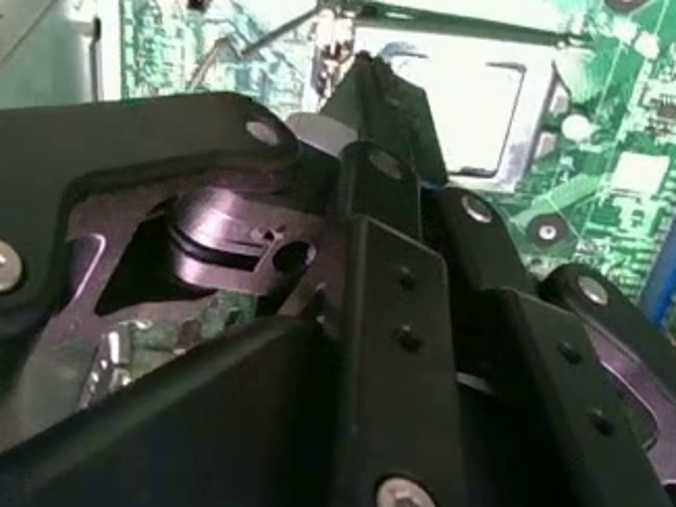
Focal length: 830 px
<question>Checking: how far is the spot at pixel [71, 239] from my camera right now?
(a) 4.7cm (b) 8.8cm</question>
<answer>(b)</answer>
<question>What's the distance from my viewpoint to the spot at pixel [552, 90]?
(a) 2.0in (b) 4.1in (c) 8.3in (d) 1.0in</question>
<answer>(c)</answer>
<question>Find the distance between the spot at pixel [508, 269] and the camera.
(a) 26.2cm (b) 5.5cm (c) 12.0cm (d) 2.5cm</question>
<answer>(c)</answer>
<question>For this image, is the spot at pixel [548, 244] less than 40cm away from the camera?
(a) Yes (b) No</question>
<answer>(a)</answer>
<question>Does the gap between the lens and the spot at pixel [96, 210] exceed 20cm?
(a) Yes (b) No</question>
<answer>(b)</answer>
